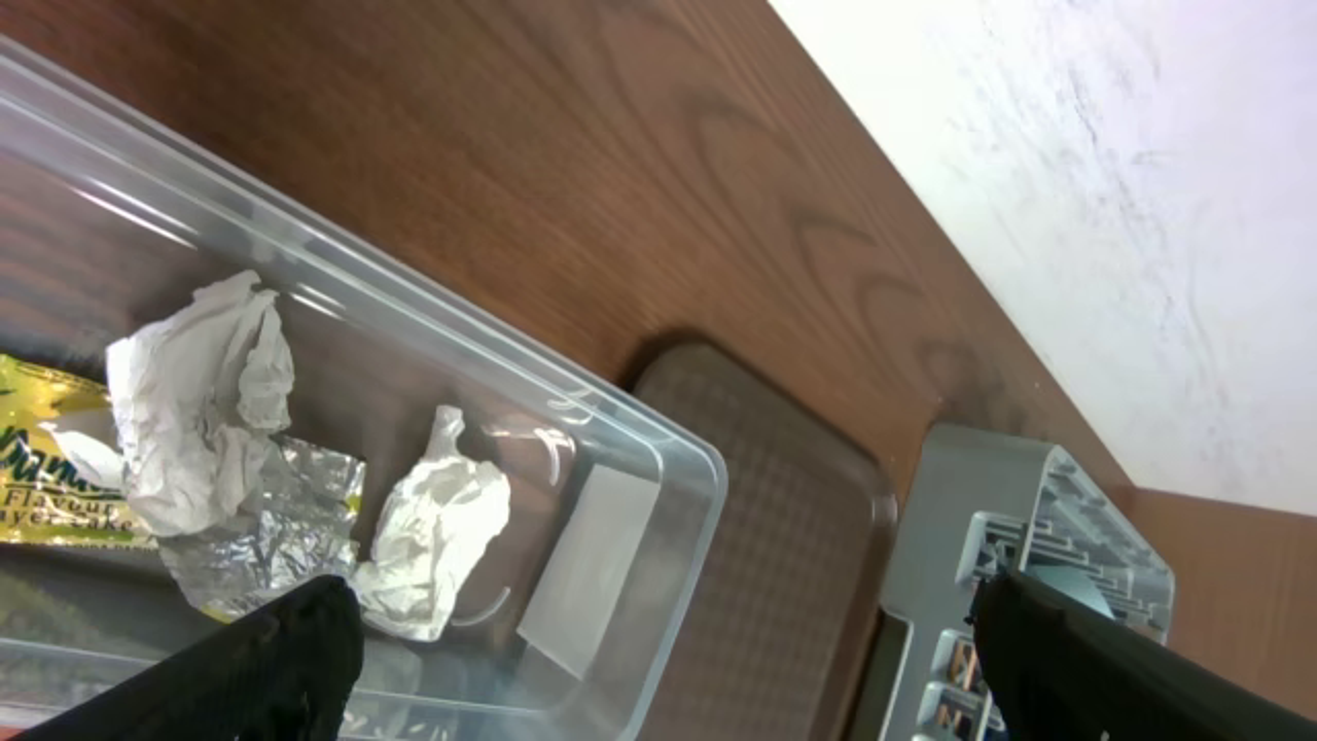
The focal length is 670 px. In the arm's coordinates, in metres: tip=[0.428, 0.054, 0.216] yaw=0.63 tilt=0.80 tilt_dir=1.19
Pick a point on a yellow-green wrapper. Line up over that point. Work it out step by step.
Yellow-green wrapper: at (56, 511)
Going straight down, the gripper lands at: (294, 430)
Gap right in the image ~ -0.068 m
Gap up in the image ~ -0.022 m
Image right, in the arm's axes = (cos(yaw), sin(yaw)) = (cos(0.63), sin(0.63)) = (0.808, 0.589)
Image up, in the arm's axes = (-sin(yaw), cos(yaw)) = (-0.589, 0.808)
Move = gap right * image right + gap up * image up = -0.068 * (0.808, 0.589) + (-0.022) * (-0.589, 0.808) = (-0.042, -0.058) m
New position = tip + move = (0.428, 0.054) + (-0.042, -0.058) = (0.386, -0.004) m
Length of the move = sqrt((-0.042)**2 + (-0.058)**2) = 0.072 m
Lined up already (within 0.02 m)? 0.072 >= 0.02, so no
